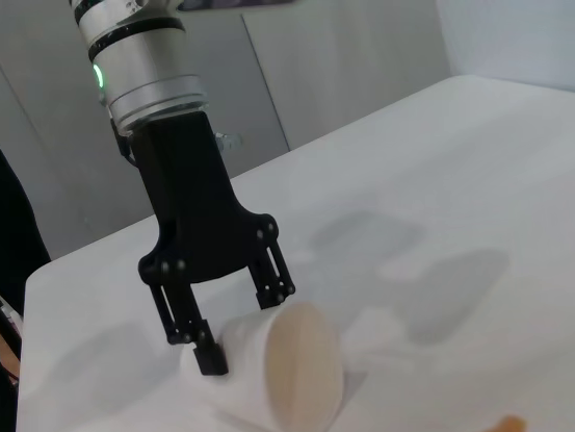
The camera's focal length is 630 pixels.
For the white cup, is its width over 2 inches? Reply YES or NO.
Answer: YES
